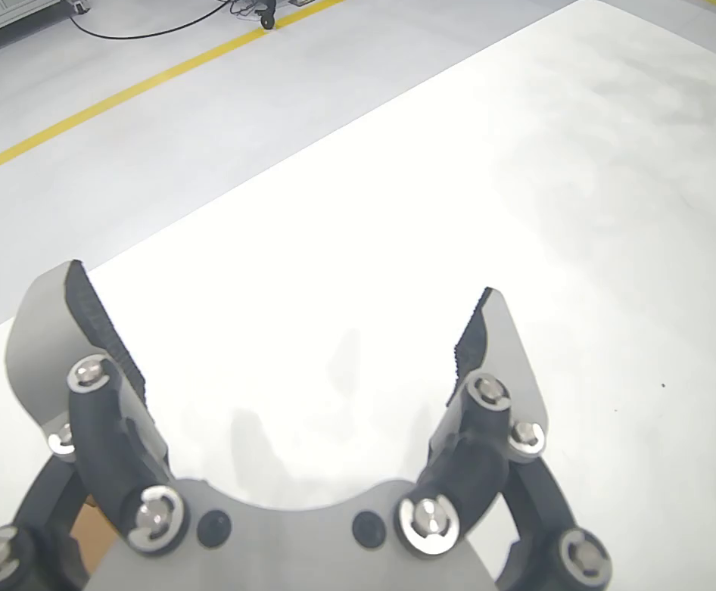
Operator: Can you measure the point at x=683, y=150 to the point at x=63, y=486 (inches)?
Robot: 22.6
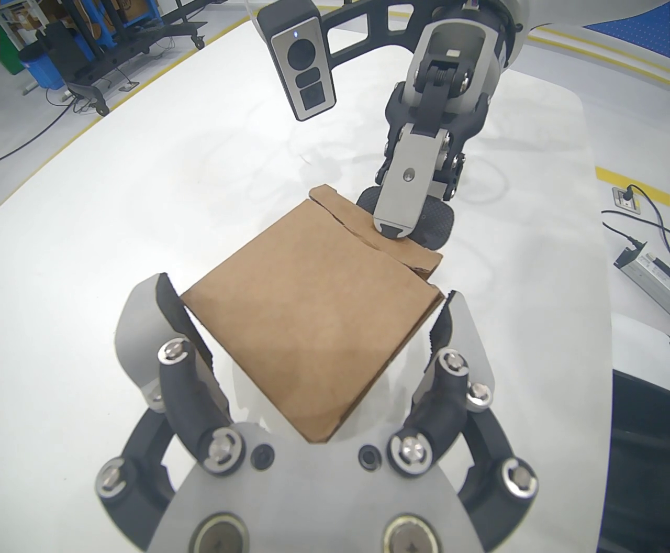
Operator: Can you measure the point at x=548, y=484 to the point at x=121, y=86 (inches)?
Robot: 106.2
